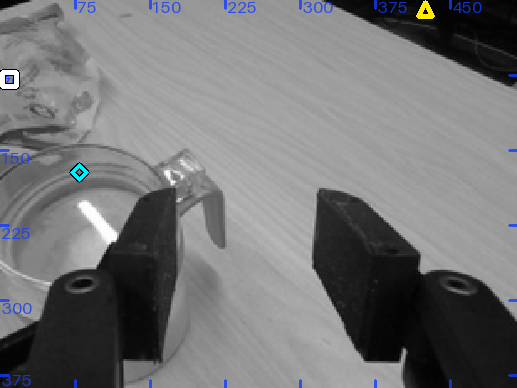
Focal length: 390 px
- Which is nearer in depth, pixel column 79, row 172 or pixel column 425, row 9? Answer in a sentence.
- Comparing pixel column 79, row 172 and pixel column 425, row 9, the smaller distance from the camera belongs to pixel column 79, row 172.
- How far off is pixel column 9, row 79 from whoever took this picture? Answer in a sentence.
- The distance between the lens and pixel column 9, row 79 is 31.1 cm.
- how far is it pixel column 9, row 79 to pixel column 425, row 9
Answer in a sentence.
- The segment joining pixel column 9, row 79 and pixel column 425, row 9 has a length of 187.0 cm.
